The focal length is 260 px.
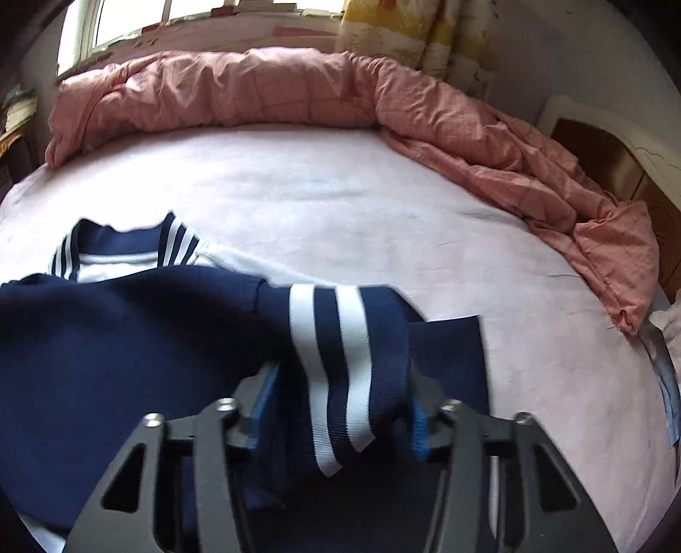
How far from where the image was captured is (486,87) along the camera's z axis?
2.210 feet

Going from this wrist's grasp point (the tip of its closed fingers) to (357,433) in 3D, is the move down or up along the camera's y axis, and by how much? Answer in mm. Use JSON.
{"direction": "down", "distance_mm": 20}

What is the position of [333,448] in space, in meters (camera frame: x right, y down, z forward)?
(-0.003, 0.068, 0.095)

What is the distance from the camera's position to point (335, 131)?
1.694ft

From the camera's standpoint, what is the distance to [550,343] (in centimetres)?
21.0

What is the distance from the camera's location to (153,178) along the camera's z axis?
285 millimetres

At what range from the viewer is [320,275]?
214 mm

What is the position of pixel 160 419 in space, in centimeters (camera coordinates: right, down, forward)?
(-5.8, 4.3, 6.2)

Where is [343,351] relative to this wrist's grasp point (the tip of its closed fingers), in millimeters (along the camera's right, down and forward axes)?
(0, -11, -29)

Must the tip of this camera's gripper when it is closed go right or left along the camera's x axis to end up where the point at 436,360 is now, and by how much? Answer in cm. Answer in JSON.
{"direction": "right", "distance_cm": 5.6}

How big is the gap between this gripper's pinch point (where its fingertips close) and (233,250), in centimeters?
14.0

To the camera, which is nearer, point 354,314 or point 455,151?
point 354,314

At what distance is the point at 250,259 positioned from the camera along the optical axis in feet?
0.685

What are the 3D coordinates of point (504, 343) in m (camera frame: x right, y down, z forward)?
(0.150, 0.051, 0.200)

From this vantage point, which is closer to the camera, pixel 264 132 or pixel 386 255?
pixel 386 255

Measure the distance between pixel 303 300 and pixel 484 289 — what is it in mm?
214

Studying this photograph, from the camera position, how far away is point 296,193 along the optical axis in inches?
11.65

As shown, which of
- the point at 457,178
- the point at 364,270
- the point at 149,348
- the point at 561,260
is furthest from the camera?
the point at 457,178

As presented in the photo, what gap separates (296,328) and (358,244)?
16.5 centimetres

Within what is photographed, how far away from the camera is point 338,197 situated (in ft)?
1.005

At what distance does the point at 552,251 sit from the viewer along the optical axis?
0.347 meters

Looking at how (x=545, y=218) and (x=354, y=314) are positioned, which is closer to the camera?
(x=354, y=314)

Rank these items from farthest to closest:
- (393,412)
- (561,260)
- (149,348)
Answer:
(561,260) → (149,348) → (393,412)

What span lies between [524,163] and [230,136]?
1.915ft

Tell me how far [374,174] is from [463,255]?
0.630 ft

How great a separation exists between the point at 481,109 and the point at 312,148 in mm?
410

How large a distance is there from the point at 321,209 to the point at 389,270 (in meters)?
0.107
